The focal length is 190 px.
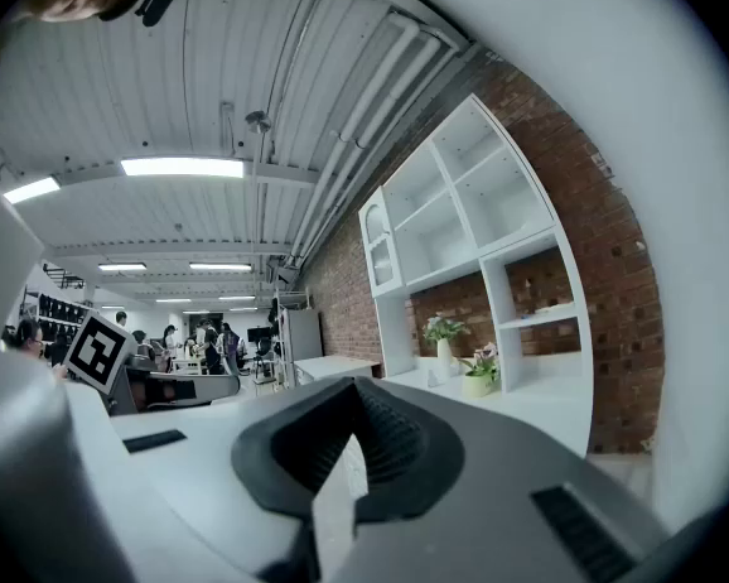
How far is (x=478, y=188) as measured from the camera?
0.702 meters

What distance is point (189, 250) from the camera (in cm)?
259.6

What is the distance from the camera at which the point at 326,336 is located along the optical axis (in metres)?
2.940

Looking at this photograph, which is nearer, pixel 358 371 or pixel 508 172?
pixel 508 172

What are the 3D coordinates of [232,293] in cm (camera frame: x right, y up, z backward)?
(-309.2, -6.1, -390.9)

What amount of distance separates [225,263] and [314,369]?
2815 mm

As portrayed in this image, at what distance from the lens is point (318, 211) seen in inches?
88.42

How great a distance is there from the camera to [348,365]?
177.3 cm

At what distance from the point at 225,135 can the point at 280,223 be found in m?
1.665

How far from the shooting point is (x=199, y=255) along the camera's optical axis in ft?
9.498

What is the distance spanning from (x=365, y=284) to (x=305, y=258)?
1987 mm

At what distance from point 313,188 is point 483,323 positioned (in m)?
2.095

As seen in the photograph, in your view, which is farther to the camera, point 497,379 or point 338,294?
point 338,294

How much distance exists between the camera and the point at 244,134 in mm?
1258

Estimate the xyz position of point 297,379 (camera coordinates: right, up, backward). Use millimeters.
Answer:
(-911, -1209, -2392)

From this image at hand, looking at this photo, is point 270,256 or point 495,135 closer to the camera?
point 495,135

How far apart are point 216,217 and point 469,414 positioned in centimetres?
335.5

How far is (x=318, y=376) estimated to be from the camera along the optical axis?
1.398 m

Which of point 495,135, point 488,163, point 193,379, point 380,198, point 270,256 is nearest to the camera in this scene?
point 193,379

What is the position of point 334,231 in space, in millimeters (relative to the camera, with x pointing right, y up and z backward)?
(-408, 835, -2551)

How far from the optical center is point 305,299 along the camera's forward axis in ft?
12.042

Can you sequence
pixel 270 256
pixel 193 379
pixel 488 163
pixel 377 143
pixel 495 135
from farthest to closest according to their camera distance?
pixel 270 256 → pixel 377 143 → pixel 495 135 → pixel 488 163 → pixel 193 379

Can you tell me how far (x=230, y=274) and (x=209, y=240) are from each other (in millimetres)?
1178
